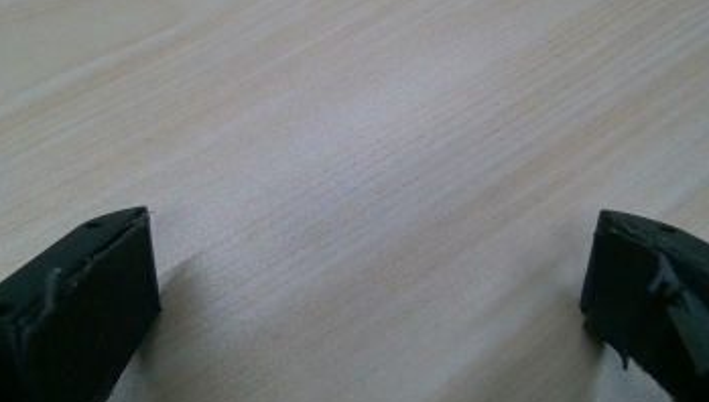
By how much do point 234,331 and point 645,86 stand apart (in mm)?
140

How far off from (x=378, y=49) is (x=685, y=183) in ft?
0.315

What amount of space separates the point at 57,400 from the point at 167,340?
0.152 ft

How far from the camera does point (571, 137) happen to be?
0.432 ft

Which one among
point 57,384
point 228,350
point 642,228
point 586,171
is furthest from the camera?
point 586,171

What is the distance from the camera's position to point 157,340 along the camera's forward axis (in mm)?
106

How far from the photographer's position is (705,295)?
0.070 metres

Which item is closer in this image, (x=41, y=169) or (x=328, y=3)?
(x=41, y=169)

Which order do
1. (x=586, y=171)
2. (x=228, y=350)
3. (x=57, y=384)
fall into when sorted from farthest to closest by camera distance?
(x=586, y=171), (x=228, y=350), (x=57, y=384)

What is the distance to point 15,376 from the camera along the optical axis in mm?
54

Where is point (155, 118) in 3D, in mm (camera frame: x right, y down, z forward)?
(-59, -24, 126)

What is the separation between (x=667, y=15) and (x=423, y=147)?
0.098 m

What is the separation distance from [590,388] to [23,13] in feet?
0.656

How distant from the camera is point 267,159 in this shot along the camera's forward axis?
0.124 metres

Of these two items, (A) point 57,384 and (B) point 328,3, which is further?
(B) point 328,3

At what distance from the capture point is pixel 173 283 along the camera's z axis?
11.1 centimetres

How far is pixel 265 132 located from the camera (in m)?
0.127

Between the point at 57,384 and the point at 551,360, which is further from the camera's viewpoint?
the point at 551,360

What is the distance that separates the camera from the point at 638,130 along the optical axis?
5.26 inches

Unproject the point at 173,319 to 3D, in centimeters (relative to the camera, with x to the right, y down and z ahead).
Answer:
(-4.5, 3.0, 10.8)

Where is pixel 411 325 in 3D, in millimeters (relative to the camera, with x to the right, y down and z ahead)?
(14, 31, 111)

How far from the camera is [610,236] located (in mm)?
84

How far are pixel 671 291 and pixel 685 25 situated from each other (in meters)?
0.119
